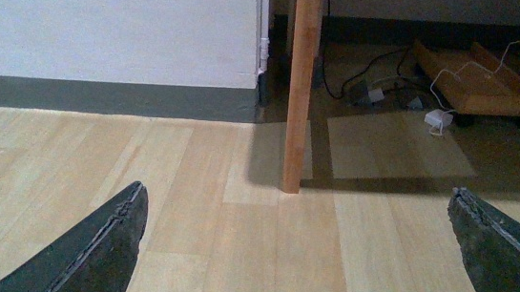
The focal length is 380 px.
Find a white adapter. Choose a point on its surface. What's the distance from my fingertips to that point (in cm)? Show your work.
Where the fingertips would meet: pixel (297, 199), depth ≈ 10.2 cm
White adapter: pixel (437, 118), depth ≈ 109.8 cm
Ahead = object depth - fingertip depth = 109.8 - 10.2 = 99.6 cm
Right of the fingertips ≈ 49.4 cm
Down from the fingertips ≈ -2.2 cm
Distance = sqrt(ahead^2 + right^2 + down^2) = sqrt(99.6^2 + 49.4^2 + (-2.2)^2) = 111.2 cm
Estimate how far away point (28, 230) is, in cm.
73.0
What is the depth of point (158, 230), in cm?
74.5
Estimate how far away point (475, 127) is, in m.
1.105
